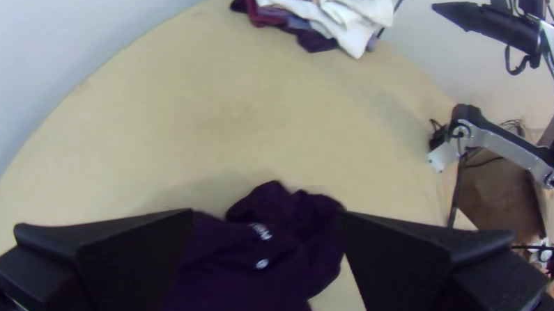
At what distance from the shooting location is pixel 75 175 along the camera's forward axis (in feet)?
0.89

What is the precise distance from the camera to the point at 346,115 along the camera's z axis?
1.426 feet

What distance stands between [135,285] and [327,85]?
46.3cm

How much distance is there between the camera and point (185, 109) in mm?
363

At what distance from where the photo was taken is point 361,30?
1.573 ft

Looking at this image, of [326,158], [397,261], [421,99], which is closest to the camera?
[397,261]

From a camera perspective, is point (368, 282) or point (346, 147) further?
point (346, 147)

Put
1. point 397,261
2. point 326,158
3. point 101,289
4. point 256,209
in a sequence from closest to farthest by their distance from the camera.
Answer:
point 101,289
point 397,261
point 256,209
point 326,158

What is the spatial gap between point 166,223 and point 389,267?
80mm

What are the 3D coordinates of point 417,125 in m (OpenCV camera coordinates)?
(0.322, -0.068, 0.479)

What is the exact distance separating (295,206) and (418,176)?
276 mm

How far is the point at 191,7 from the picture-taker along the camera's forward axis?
490 millimetres

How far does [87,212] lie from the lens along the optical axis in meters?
0.26

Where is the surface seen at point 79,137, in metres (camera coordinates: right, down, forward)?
(-0.323, -0.030, 0.297)

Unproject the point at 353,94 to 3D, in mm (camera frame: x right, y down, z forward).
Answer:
(158, -123, 464)

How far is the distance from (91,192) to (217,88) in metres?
0.27

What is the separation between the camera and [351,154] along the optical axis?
15.69 inches

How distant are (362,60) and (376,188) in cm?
32.3

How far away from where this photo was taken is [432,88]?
57.0 cm

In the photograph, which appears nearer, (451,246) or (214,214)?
(451,246)

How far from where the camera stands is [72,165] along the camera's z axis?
0.907 ft

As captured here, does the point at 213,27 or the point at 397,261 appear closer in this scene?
the point at 397,261

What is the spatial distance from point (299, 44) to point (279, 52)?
0.198 ft
